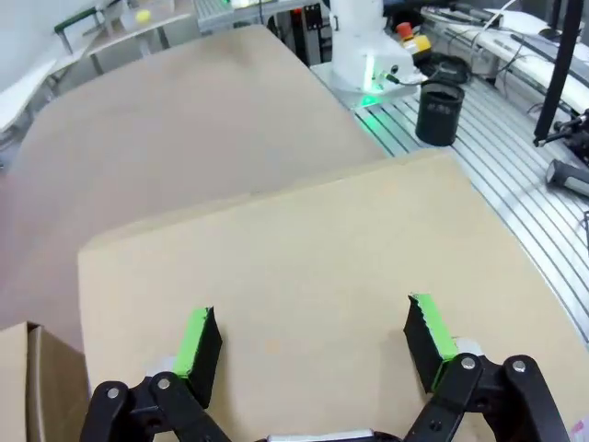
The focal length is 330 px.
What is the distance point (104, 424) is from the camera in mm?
70

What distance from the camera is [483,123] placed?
0.601m

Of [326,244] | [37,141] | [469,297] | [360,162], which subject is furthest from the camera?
[37,141]

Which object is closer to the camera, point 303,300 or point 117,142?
point 303,300

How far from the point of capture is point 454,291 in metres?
0.158

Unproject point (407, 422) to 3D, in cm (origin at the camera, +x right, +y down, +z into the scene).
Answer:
(4.7, 8.2, 11.8)

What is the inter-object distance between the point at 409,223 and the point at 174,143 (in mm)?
339

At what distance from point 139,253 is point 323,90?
1.204 ft

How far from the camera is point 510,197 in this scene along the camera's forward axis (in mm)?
477

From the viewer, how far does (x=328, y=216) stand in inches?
7.79

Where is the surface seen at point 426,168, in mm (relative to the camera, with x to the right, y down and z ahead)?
(93, -40, 221)

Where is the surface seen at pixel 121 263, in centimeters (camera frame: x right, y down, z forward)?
(-10.9, 2.4, 19.1)

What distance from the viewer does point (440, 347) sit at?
0.101m

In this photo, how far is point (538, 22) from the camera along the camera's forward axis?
801 mm

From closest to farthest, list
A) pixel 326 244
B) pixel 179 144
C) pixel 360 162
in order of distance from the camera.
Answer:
1. pixel 326 244
2. pixel 360 162
3. pixel 179 144

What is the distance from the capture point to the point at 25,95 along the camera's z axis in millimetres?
785

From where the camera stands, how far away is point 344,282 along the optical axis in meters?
0.167

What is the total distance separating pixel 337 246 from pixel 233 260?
58mm

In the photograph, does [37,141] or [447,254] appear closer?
[447,254]

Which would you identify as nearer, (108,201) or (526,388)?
(526,388)

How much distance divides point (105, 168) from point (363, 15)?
0.544m

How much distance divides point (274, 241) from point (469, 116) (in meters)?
0.628

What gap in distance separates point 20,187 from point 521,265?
0.641 metres
